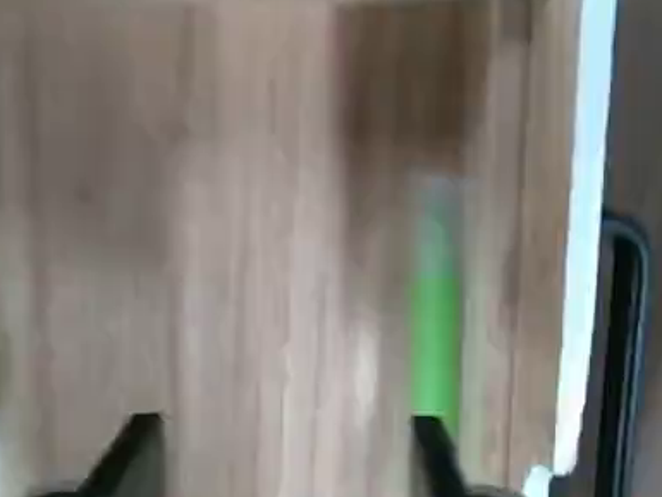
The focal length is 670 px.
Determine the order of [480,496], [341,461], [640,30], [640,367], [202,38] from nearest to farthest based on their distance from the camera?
[480,496], [202,38], [341,461], [640,30], [640,367]

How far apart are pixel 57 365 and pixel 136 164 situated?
3.03 inches

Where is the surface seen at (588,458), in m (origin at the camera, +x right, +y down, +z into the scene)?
(0.146, 0.119, 0.382)

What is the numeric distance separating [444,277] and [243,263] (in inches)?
2.79

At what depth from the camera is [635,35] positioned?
33.7 cm

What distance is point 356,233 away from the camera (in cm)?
23.6

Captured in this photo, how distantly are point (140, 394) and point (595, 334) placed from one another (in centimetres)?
24.5

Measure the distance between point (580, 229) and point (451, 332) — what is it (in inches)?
3.28

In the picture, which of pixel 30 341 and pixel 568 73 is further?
pixel 30 341

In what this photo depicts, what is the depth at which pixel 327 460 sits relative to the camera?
0.849ft

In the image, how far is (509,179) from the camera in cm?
19.0

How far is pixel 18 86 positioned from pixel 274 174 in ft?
0.282

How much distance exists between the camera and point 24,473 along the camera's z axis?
0.174 meters

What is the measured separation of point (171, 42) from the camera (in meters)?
0.213

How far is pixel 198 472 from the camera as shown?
0.260 m

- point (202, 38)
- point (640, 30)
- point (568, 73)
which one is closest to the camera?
point (568, 73)

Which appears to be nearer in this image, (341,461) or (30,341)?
(30,341)

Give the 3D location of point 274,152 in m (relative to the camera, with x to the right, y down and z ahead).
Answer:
(-0.020, -0.033, 0.229)

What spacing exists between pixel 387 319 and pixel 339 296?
19mm

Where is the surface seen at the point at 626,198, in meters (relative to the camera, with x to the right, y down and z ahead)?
(0.157, -0.027, 0.353)

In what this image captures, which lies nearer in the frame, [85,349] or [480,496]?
[480,496]

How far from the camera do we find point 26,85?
0.207 m

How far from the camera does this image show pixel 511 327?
0.195 metres
